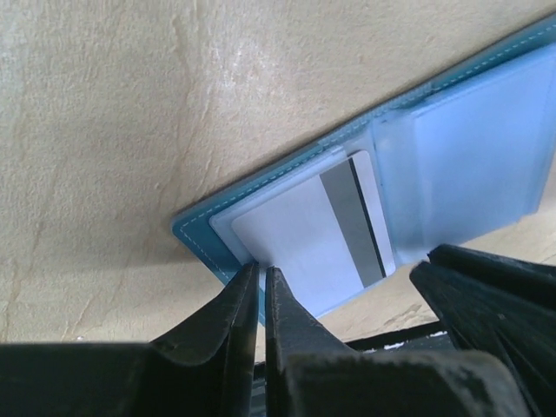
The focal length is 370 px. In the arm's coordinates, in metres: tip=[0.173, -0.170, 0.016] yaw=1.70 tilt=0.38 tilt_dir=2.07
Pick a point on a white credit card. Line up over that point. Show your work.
White credit card: pixel (307, 228)
Going straight down, the gripper lands at: (253, 253)
Offset right in the picture ≈ 0.019 m
Offset up in the picture ≈ 0.018 m
Picture right, in the arm's axes = (cos(yaw), sin(yaw)) = (cos(1.70), sin(1.70)) = (-0.129, 0.992)
Picture up, in the arm's axes = (-sin(yaw), cos(yaw)) = (-0.992, -0.129)
Move = offset right × picture right + offset up × picture up = 0.019 × (-0.129, 0.992) + 0.018 × (-0.992, -0.129) = (-0.020, 0.017) m
Goal = tip + move = (0.173, -0.170) + (-0.020, 0.017) = (0.153, -0.153) m
Length of the move = √((-0.020)² + 0.017²) = 0.026 m
Lined up to begin with (within 0.02 m)? 0.026 ≥ 0.02, so no
